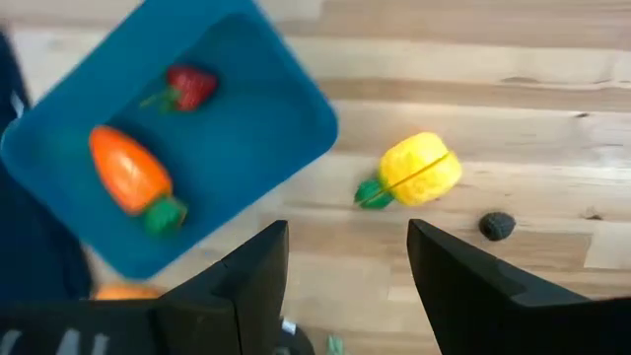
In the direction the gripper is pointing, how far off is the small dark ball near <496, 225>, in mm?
Approximately 128 mm
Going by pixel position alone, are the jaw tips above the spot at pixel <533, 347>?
Yes
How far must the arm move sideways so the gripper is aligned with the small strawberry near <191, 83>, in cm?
Left by 10.1 cm
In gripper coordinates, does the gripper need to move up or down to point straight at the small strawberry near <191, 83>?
Up
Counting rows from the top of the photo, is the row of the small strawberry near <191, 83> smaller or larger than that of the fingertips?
Smaller
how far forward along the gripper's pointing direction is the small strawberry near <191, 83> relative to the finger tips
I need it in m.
Approximately 0.133 m
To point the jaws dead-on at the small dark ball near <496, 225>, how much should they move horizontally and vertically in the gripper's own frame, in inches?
Right by 5.0 in; down by 2.7 in
